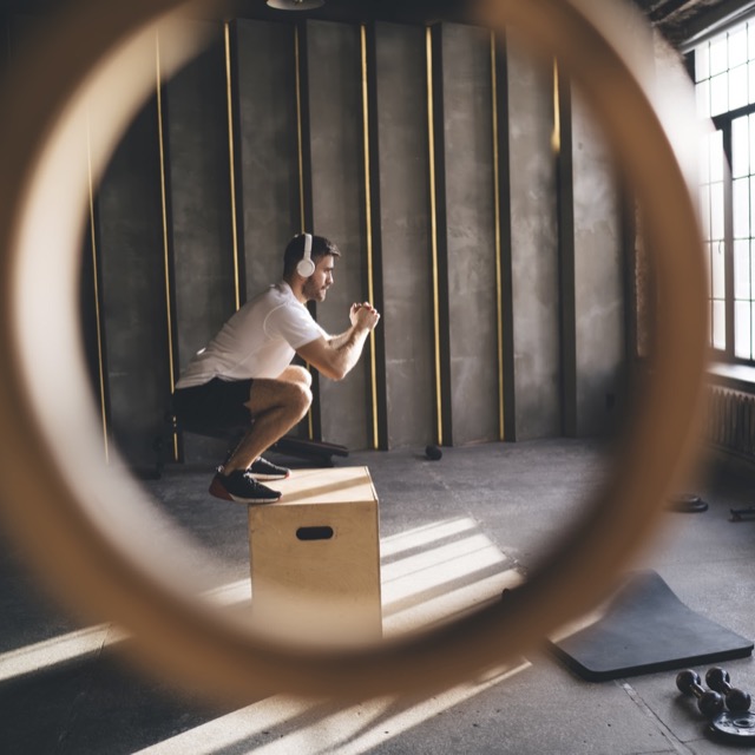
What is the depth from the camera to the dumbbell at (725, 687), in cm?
294.7
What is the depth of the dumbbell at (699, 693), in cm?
287.6
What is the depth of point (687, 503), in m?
5.387
